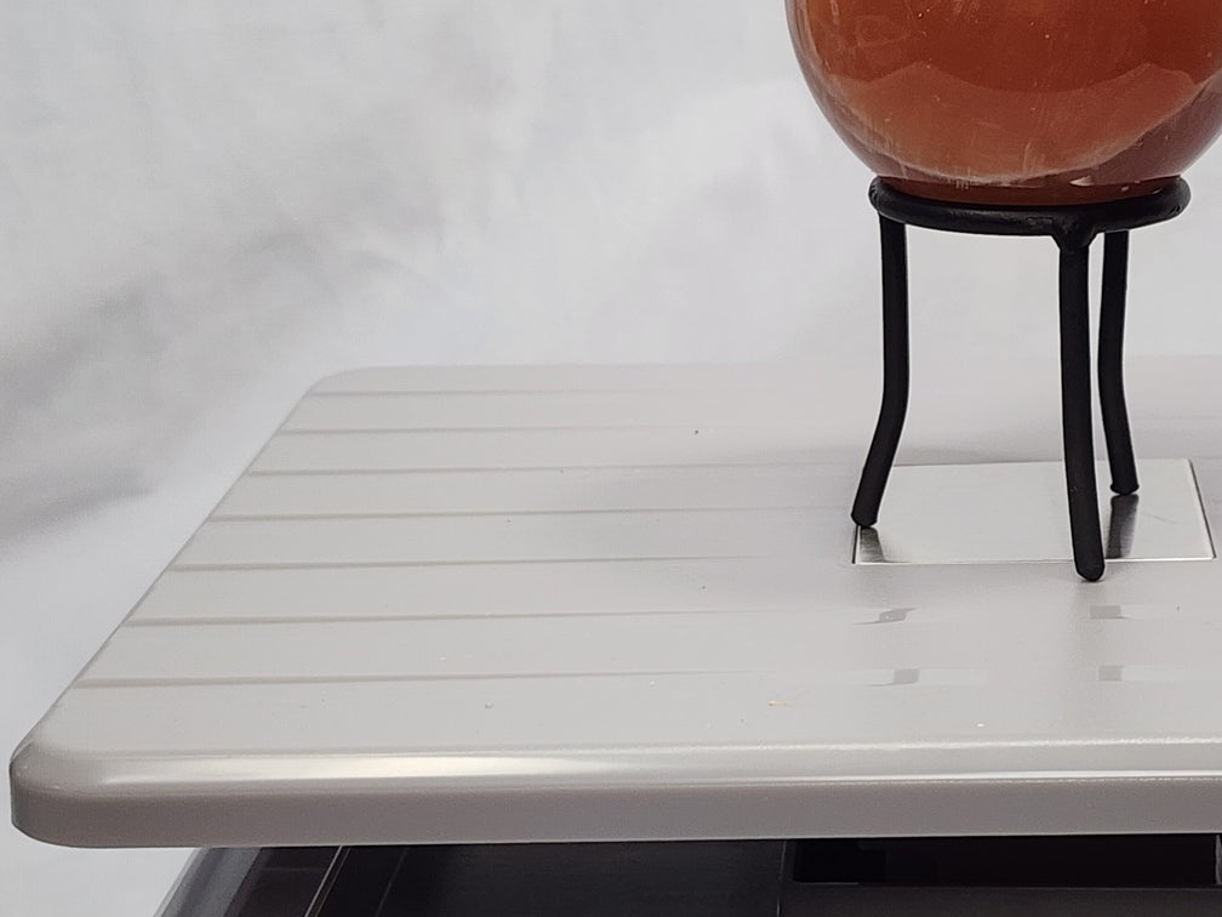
the black metal sphere stand len: 5.6cm
the stand ring top length estimate: 4.5cm
the stand leg @ column 1079, row 408 distance from the black metal sphere stand @ column 1073, row 336: 1.1cm
the stand leg @ column 1079, row 408 actual length: 5.0cm
lens-to-black metal sphere stand distance: 55.0cm
